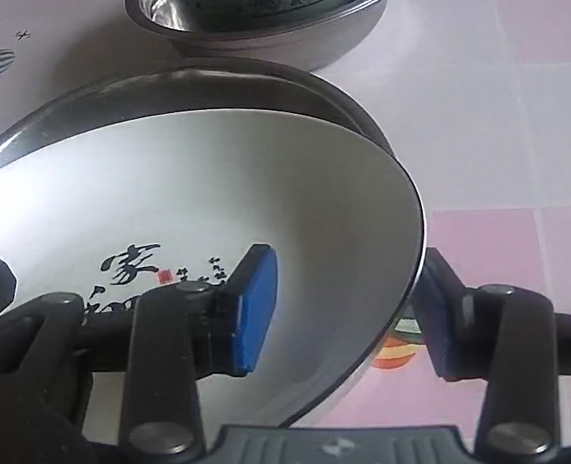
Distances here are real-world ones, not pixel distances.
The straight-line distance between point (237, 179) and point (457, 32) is 0.195 metres.
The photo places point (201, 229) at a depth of 0.200 metres.
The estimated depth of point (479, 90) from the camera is 0.290 metres.
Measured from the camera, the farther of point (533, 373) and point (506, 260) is point (506, 260).
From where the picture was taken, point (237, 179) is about 0.203 metres away.
